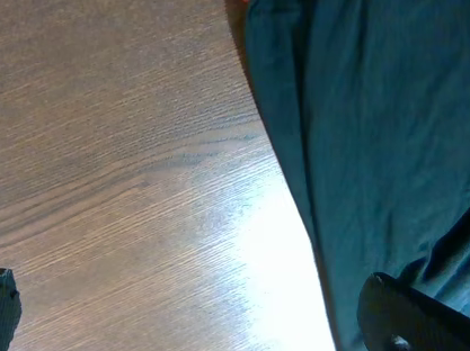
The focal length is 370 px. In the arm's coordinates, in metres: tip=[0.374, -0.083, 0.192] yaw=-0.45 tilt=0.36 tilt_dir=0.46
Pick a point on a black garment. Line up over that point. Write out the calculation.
Black garment: at (420, 206)
Spot straight below the gripper: (131, 164)
Error right in the picture ≈ 0.263 m
Error up in the picture ≈ -0.045 m
Picture right, in the arm's axes = (cos(yaw), sin(yaw)) = (cos(-0.45), sin(-0.45)) = (0.900, -0.435)
Picture up, in the arm's axes = (-sin(yaw), cos(yaw)) = (0.435, 0.900)
Move = error right · picture right + error up · picture up = 0.263 · (0.900, -0.435) + (-0.045) · (0.435, 0.900) = (0.217, -0.155) m
Target = tip + move = (0.374, -0.083) + (0.217, -0.155) = (0.591, -0.238) m
Distance to move = √(0.217² + (-0.155)²) = 0.267 m
Already lined up (within 0.02 m)? 0.267 ≥ 0.02, so no
